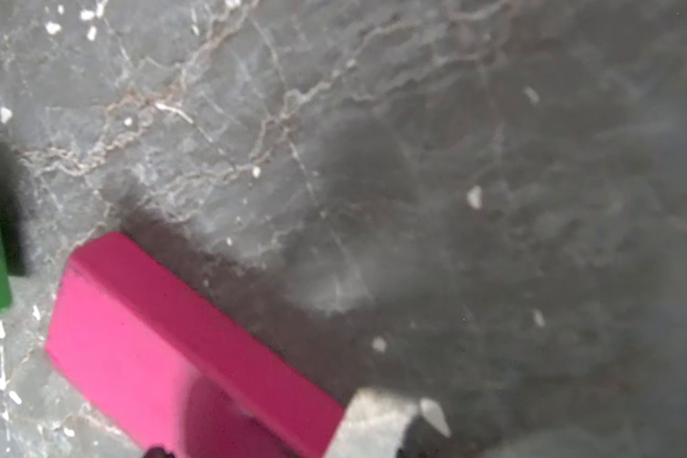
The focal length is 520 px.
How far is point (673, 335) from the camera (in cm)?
7.2
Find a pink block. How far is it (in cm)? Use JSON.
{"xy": [161, 361], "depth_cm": 9.5}
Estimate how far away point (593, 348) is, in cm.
7.7
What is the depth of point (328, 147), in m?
0.09
